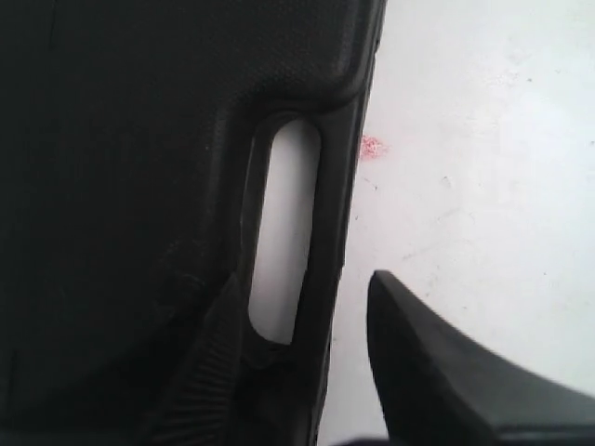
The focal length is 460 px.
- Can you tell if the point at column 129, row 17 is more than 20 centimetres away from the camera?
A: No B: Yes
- A
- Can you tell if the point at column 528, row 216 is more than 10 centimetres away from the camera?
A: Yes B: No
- A
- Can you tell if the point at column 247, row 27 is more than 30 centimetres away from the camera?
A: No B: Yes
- A
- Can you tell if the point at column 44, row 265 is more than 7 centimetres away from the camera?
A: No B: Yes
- B
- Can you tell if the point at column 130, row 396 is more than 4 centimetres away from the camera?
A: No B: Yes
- B
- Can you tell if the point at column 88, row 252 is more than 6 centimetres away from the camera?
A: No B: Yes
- B
